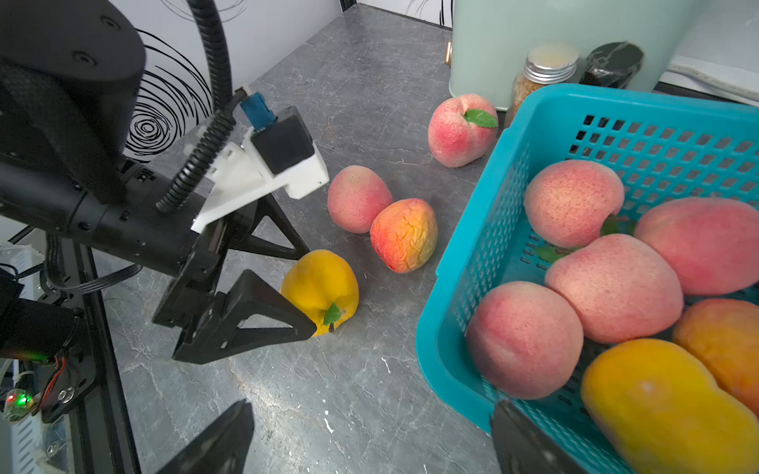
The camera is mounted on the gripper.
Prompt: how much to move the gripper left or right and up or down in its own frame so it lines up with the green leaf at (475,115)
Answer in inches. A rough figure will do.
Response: Right by 4 in, then up by 3 in

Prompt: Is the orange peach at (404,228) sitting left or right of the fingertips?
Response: Right

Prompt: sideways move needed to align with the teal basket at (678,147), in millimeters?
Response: Right by 242 mm

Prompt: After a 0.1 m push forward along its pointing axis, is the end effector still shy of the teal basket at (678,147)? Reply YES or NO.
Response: YES

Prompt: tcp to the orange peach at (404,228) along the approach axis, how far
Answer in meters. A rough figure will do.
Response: 0.17 m

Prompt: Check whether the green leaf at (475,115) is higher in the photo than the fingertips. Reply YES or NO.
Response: YES

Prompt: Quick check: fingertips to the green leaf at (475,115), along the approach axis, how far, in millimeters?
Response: 257 mm

